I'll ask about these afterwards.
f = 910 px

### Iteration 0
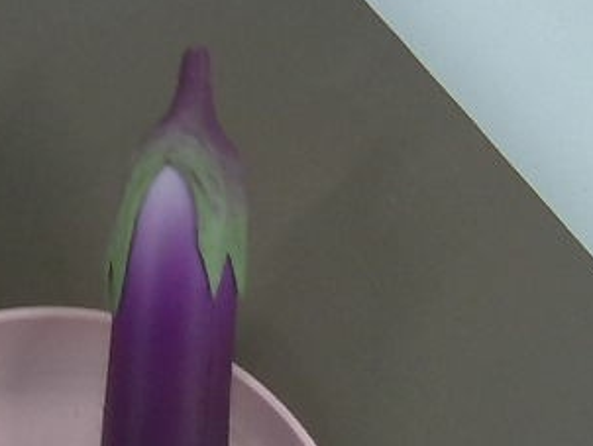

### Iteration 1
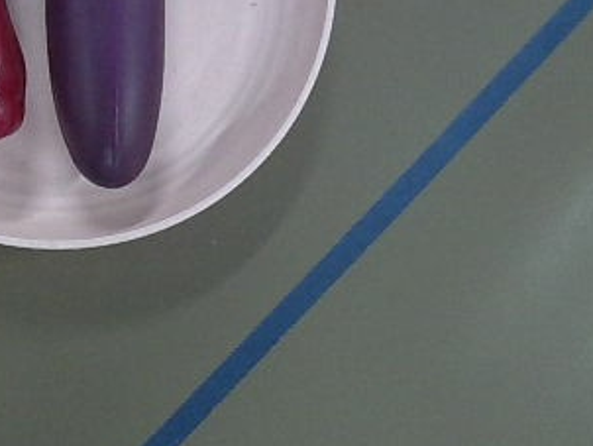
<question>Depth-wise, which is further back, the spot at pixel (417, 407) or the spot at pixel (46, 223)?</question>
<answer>That's the spot at pixel (417, 407).</answer>
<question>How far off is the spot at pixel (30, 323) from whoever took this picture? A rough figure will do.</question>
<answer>About 13 inches.</answer>
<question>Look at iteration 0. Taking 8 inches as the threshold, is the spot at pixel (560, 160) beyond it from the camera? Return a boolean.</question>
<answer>True</answer>
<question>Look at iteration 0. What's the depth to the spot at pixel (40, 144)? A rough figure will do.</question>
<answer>The depth is 12 inches.</answer>
